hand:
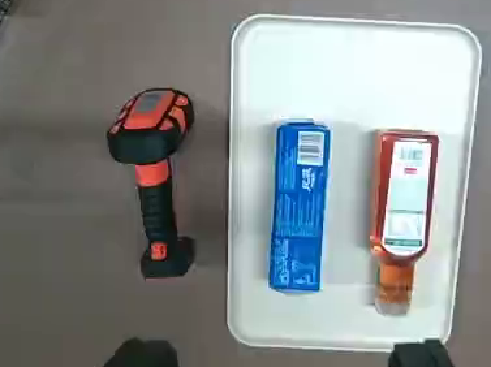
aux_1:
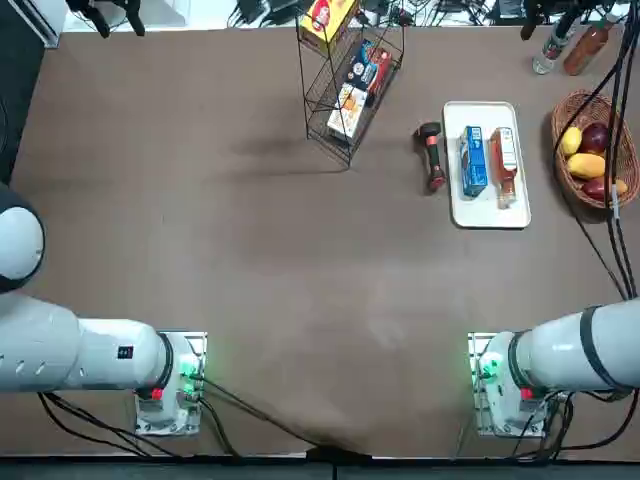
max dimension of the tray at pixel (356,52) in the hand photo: 38.2 cm.
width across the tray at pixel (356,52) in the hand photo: 26.8 cm.
